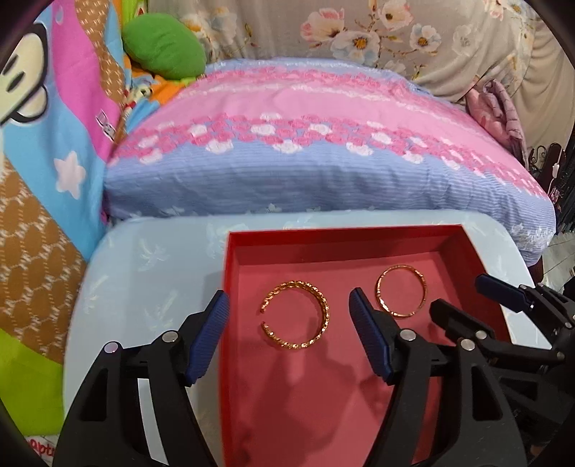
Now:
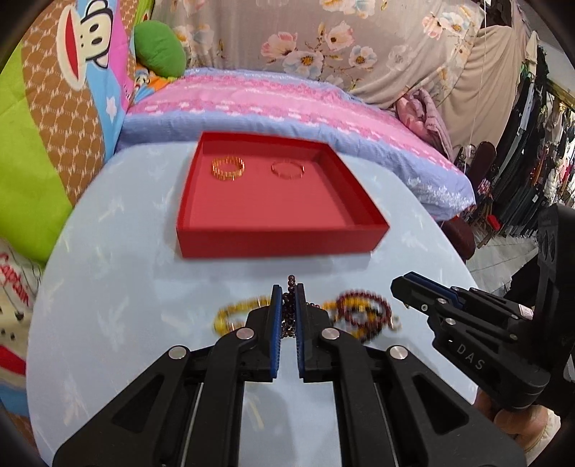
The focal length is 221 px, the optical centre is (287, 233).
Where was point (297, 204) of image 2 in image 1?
hidden
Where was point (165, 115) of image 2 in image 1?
[164, 163]
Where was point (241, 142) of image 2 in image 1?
[317, 246]
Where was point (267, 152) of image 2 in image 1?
[366, 254]
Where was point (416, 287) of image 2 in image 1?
moved
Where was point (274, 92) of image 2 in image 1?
[333, 89]
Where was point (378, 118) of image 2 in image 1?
[457, 119]
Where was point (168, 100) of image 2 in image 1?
[175, 121]
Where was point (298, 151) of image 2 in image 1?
[416, 244]
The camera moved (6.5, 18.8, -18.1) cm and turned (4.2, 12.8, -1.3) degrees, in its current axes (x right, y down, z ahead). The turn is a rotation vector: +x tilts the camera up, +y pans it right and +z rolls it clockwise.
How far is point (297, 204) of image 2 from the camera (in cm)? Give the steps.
In image 1: hidden, so can't triangulate
Depth by eye ≈ 32.4 cm
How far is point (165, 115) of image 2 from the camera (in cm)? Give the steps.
In image 1: (164, 163)
Lens distortion: too large to triangulate
Depth by eye ≈ 39.8 cm
